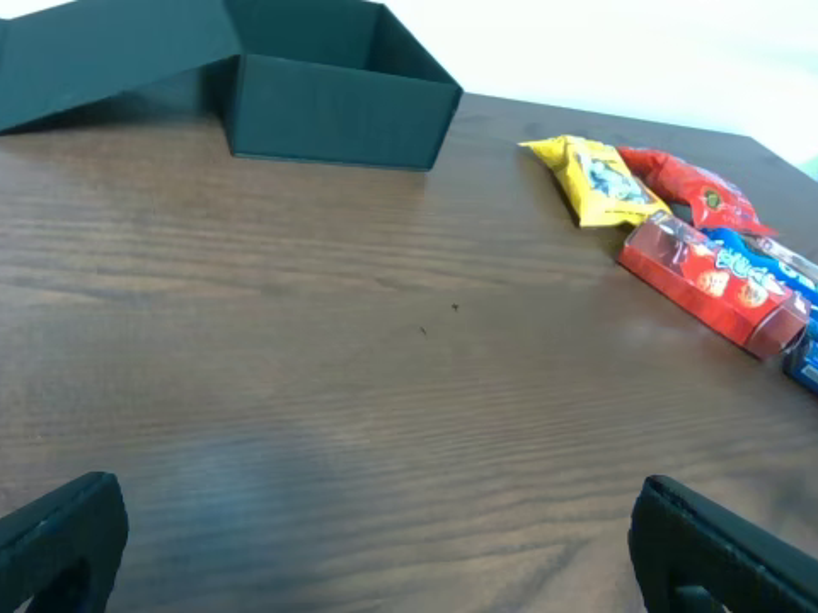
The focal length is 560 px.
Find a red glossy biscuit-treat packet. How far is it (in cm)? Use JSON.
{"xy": [685, 184], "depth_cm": 55.6}
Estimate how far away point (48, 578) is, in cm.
7.5
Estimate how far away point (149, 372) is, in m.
0.272
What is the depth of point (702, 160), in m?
0.769
